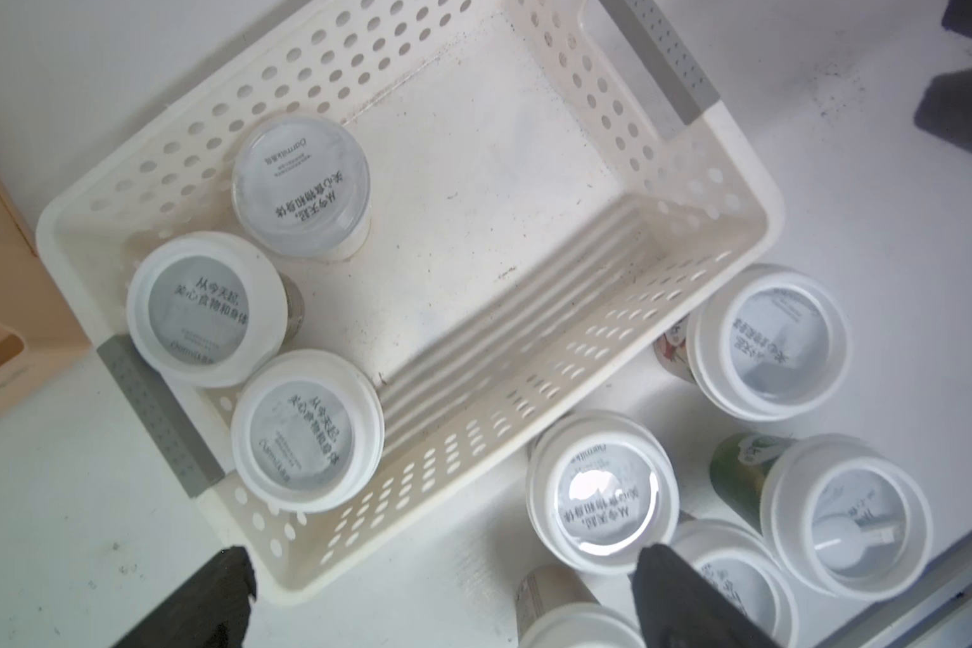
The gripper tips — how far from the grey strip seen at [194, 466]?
15.2 cm
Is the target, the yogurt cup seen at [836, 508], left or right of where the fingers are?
right
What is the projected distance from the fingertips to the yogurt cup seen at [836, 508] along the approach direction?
8.5 cm
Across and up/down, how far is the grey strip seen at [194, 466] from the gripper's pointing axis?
left by 11.5 cm and down by 5.3 cm
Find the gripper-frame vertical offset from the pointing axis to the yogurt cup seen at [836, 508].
down by 8.1 cm
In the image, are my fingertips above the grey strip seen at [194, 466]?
no
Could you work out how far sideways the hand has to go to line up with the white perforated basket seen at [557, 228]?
right by 7.2 cm
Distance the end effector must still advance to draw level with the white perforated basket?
21.0 cm
